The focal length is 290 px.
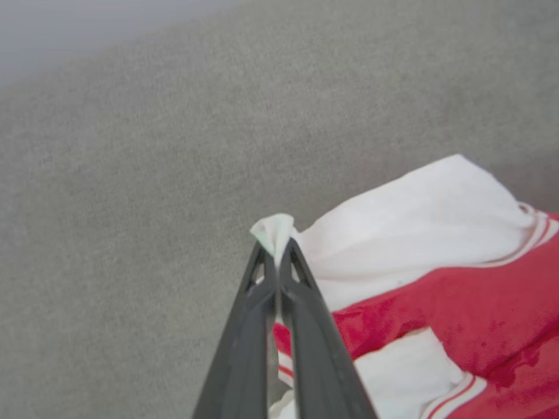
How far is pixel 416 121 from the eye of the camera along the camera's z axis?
0.225 m

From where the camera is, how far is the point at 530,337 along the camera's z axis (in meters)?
0.212

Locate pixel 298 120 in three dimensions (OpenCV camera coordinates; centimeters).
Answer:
(1.5, -7.2, 22.5)

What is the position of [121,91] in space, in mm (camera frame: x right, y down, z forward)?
(-131, -98, 229)

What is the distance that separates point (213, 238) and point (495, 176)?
232 mm

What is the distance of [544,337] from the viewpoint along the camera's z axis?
0.214 metres

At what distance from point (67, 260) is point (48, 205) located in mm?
47

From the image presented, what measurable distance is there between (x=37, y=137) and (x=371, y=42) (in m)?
0.290

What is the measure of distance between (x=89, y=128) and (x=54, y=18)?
16.6 cm

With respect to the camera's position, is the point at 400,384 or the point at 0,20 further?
the point at 0,20

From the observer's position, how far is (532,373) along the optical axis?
0.676ft

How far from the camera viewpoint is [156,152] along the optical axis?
0.224 m

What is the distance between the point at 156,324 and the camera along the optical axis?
217mm

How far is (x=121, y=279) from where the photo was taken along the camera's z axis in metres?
0.218

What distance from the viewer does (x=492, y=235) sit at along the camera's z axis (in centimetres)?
20.0

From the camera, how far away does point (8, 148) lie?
227 millimetres

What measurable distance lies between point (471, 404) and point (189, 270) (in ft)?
0.744

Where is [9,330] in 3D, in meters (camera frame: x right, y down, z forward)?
(-0.215, 0.097, 0.218)

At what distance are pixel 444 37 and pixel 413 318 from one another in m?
0.233
